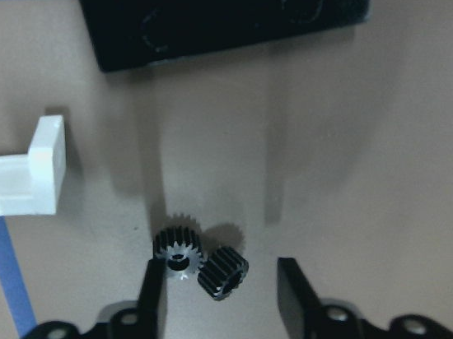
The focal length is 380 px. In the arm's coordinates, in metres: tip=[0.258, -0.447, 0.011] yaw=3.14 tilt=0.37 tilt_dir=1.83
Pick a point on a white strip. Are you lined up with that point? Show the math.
White strip: at (17, 183)
Where the gripper would land: (218, 265)
Offset right in the picture ≈ -0.071 m
Offset up in the picture ≈ 0.054 m
Picture right, in the arm's axes = (cos(yaw), sin(yaw)) = (cos(3.14), sin(3.14)) = (-1.000, 0.002)
Picture up, in the arm's axes = (-sin(yaw), cos(yaw)) = (-0.002, -1.000)
Move = offset right × picture right + offset up × picture up = -0.071 × (-1.000, 0.002) + 0.054 × (-0.002, -1.000) = (0.071, -0.054) m
Goal = tip + move = (0.258, -0.447) + (0.071, -0.054) = (0.329, -0.501) m
Distance to move = √(0.071² + (-0.054)²) = 0.089 m
Lined up (within 0.02 m)? 0.089 ≥ 0.02, so no
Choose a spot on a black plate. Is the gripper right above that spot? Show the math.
Black plate: at (222, 2)
Where the gripper would land: (218, 265)
Offset right in the picture ≈ -0.001 m
Offset up in the picture ≈ 0.110 m
Picture right, in the arm's axes = (cos(yaw), sin(yaw)) = (cos(3.14), sin(3.14)) = (-1.000, 0.002)
Picture up, in the arm's axes = (-sin(yaw), cos(yaw)) = (-0.002, -1.000)
Move = offset right × picture right + offset up × picture up = -0.001 × (-1.000, 0.002) + 0.110 × (-0.002, -1.000) = (0.001, -0.110) m
Goal = tip + move = (0.258, -0.447) + (0.001, -0.110) = (0.259, -0.557) m
Distance to move = √(0.001² + (-0.110)²) = 0.110 m
Lined up (within 0.02 m)? 0.110 ≥ 0.02, so no
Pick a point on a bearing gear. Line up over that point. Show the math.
Bearing gear: at (179, 246)
Where the gripper would land: (218, 265)
Offset right in the picture ≈ -0.017 m
Offset up in the picture ≈ 0.013 m
Picture right, in the arm's axes = (cos(yaw), sin(yaw)) = (cos(3.14), sin(3.14)) = (-1.000, 0.002)
Picture up, in the arm's axes = (-sin(yaw), cos(yaw)) = (-0.002, -1.000)
Move = offset right × picture right + offset up × picture up = -0.017 × (-1.000, 0.002) + 0.013 × (-0.002, -1.000) = (0.017, -0.013) m
Goal = tip + move = (0.258, -0.447) + (0.017, -0.013) = (0.275, -0.460) m
Distance to move = √(0.017² + (-0.013)²) = 0.021 m
Already lined up (within 0.02 m)? 0.021 ≥ 0.02, so no
